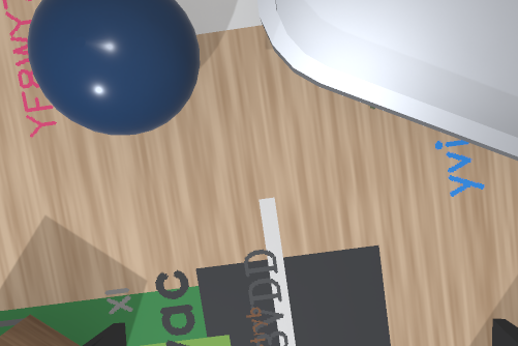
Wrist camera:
> Estimate the sideways and vertical offset of the ball at (114, 52) from the gripper's line of sight. Use centimetres.
5.8 cm left / 7.6 cm up
> To reach pixel (60, 176), how far do I go left or right, up or down, forward or back? Use centimetres.
10.7 cm left / 3.2 cm up / 7.8 cm forward
> By how much should the gripper move forward to bring its tips level with pixel (492, 313)? Use centimetres.
~8.0 cm
> Relative to the gripper, is pixel (492, 313) on the left? Write 1 for yes and 0 for no.
0
> How far off is pixel (398, 276) from the hand's fingertips? Use centimetres.
~9.0 cm
